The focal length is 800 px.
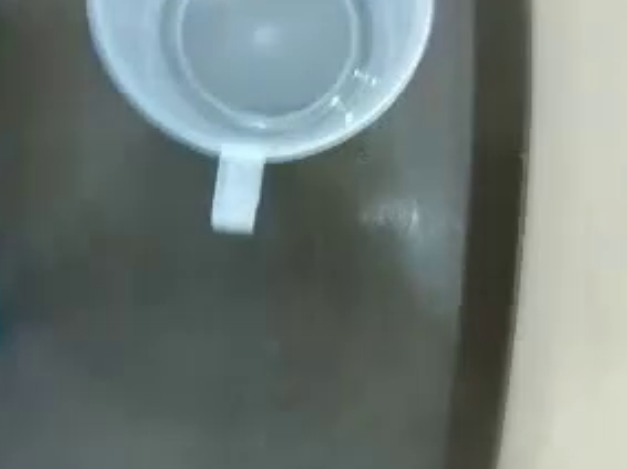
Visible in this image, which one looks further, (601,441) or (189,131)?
(601,441)

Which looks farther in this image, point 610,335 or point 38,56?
point 610,335

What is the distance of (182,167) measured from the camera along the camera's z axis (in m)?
0.336

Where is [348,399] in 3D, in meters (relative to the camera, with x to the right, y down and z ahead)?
(0.017, 0.073, 0.356)

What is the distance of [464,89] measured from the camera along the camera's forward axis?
0.337m

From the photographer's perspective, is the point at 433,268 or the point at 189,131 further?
the point at 433,268

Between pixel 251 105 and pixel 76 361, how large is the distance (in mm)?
138

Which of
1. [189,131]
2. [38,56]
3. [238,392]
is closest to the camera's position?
[189,131]

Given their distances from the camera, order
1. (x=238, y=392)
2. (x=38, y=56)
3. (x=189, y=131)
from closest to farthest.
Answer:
(x=189, y=131) < (x=38, y=56) < (x=238, y=392)

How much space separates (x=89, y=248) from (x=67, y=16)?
10.2 cm

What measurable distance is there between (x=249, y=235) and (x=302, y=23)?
0.303ft

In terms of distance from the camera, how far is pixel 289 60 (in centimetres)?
33.0

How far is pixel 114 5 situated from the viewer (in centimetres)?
22.4

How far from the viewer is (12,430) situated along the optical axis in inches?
13.86

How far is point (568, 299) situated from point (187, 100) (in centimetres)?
19.6

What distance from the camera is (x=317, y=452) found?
14.14 inches

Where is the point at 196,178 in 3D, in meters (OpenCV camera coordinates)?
(-0.049, -0.024, 0.337)

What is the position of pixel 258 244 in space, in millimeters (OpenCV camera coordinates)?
(-23, 4, 343)

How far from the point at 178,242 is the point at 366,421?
11.7 cm

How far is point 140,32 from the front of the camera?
24.3 cm

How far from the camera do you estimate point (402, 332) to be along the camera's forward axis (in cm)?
35.2

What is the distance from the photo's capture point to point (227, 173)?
23.7 centimetres

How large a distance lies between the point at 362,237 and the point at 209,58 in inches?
3.89
